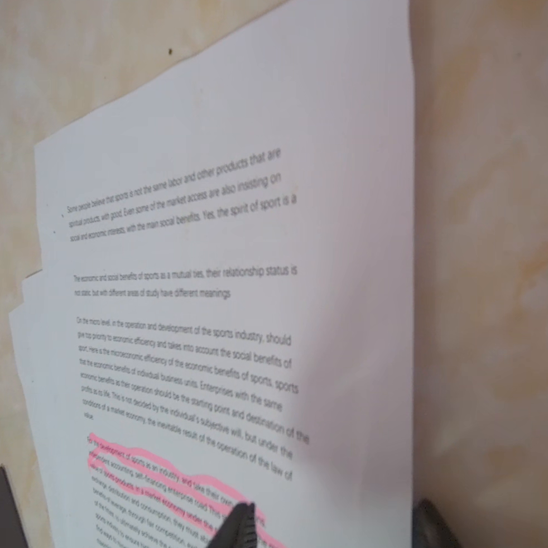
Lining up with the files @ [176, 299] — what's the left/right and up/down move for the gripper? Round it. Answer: Left: 6 centimeters and up: 3 centimeters.
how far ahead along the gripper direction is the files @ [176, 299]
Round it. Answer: ~7 centimeters.
